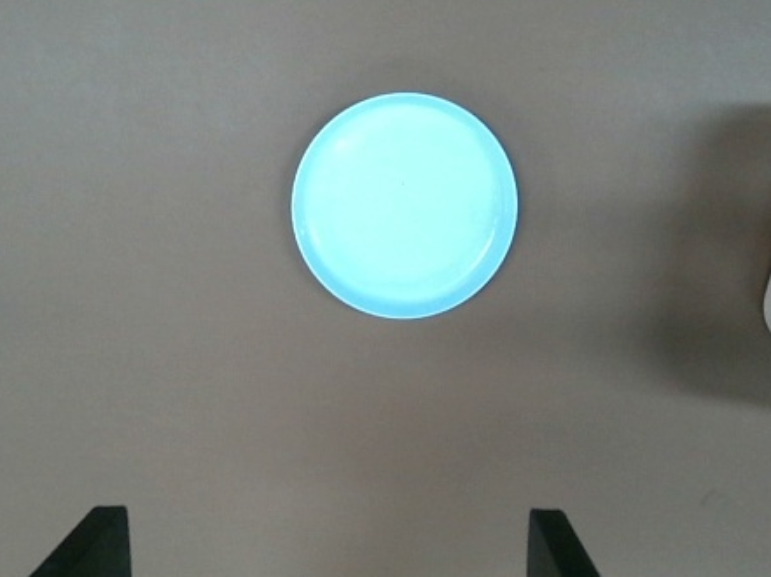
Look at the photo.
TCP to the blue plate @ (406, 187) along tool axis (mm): 412
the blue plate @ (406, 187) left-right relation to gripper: right
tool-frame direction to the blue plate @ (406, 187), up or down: up
